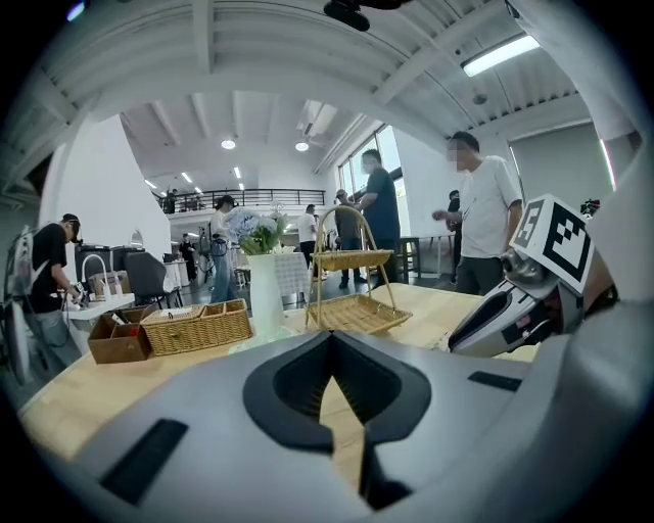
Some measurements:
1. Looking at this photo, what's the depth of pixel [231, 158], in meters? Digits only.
4.075
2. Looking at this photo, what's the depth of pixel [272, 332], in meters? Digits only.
0.294
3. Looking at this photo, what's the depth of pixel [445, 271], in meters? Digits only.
2.592
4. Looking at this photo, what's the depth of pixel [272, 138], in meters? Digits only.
4.079
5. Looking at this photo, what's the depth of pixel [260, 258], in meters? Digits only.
0.385
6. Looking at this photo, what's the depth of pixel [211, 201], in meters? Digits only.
4.415
